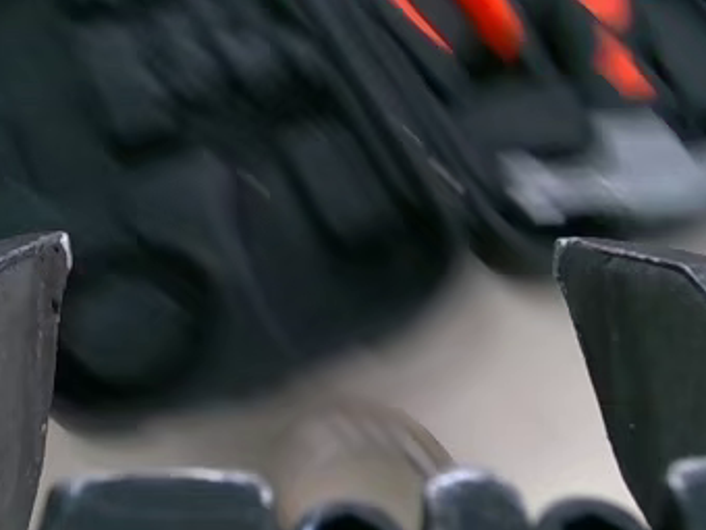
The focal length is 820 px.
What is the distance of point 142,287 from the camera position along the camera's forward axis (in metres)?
0.26

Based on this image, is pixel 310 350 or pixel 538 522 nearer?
pixel 538 522

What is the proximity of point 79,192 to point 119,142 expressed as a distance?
2.5 centimetres

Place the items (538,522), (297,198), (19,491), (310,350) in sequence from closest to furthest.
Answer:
(538,522), (19,491), (310,350), (297,198)

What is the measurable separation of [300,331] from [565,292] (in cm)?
14.0

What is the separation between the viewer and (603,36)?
0.31 m

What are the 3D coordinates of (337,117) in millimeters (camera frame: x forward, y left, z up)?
(295, 6, 53)

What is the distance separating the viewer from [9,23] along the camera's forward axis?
1.021 feet

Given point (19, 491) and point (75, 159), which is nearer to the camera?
point (19, 491)

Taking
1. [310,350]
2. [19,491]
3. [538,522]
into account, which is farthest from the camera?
[310,350]

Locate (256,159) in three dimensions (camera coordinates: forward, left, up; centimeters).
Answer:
(27.9, 3.3, 3.6)

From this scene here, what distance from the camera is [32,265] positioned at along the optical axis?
0.09m

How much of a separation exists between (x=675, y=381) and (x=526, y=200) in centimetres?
20.1

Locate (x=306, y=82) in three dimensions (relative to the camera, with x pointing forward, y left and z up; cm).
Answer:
(30.1, 1.7, 6.7)

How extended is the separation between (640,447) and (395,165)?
0.20 m

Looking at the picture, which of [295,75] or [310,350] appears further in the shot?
[295,75]

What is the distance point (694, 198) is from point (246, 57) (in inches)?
6.34

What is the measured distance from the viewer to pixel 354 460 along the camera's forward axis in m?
0.24

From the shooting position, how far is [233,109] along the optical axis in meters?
0.29

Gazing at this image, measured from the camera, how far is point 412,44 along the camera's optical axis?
307 mm

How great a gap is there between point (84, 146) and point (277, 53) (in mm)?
80

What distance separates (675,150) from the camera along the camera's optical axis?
29.4 cm

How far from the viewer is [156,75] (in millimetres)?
294
